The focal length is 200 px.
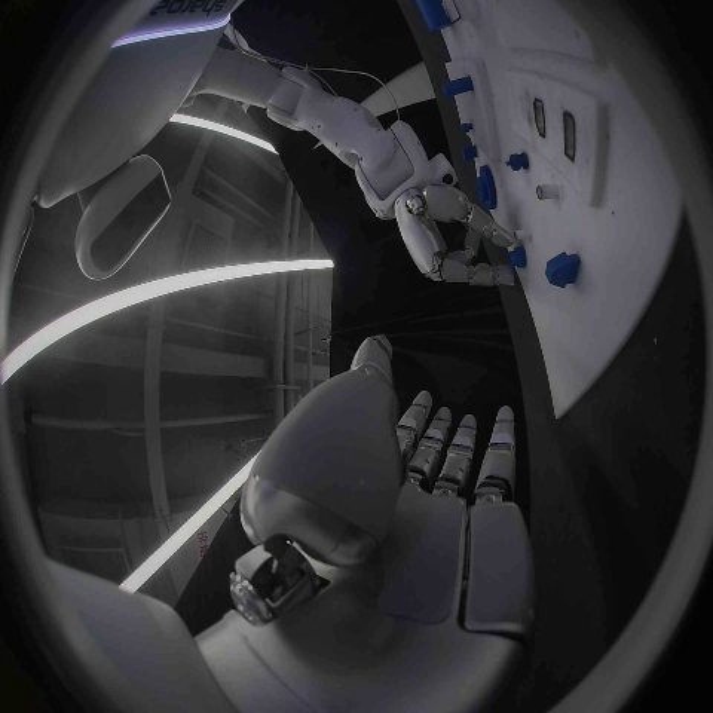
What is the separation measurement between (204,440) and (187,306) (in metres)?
1.249

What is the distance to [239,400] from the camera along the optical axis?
224.4 cm

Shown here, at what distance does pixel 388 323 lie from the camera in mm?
1269

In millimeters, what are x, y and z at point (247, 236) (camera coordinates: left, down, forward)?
(1556, -1349, 2352)

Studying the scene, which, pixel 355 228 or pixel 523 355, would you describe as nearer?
pixel 523 355

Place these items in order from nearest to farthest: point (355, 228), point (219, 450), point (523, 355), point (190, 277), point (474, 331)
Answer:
point (523, 355) < point (474, 331) < point (190, 277) < point (355, 228) < point (219, 450)

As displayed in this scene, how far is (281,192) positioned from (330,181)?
211.3 cm

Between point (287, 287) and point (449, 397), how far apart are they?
7.241ft

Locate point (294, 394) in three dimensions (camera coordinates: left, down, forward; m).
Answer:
(0.797, 0.346, 2.380)

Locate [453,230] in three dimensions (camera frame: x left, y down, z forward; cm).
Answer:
(-58.3, -63.9, 108.9)

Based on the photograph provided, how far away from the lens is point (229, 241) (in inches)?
85.10

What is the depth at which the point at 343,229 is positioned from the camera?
60.23 inches

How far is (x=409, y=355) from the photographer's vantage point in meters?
1.001

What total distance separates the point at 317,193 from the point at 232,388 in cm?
196.8

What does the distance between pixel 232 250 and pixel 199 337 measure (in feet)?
3.437

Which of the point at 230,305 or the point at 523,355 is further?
the point at 230,305

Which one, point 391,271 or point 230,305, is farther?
point 230,305

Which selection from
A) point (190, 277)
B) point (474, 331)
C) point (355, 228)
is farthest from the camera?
point (355, 228)

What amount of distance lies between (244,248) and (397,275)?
2219mm

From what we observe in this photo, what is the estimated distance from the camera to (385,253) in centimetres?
140.6

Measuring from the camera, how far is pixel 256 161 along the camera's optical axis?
2401 mm

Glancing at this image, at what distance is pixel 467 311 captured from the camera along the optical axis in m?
1.009

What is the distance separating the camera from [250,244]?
236.8 centimetres
